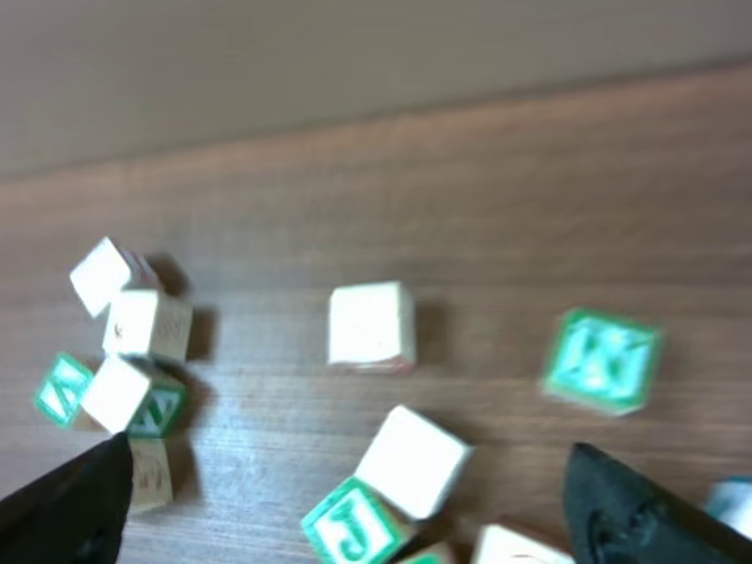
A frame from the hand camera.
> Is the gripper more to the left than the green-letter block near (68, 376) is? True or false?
false
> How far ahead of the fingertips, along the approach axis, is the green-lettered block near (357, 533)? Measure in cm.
5.9 cm
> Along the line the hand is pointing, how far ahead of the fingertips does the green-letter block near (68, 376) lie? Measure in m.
0.136 m
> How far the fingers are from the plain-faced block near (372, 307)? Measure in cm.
12.0 cm
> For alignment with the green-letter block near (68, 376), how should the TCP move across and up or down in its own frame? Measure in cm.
14.0 cm left, then 7.6 cm down
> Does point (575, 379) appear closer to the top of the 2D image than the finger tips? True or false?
true
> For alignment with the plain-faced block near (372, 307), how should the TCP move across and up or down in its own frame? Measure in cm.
0.9 cm right, then 2.7 cm down
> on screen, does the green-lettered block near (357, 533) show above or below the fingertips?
below
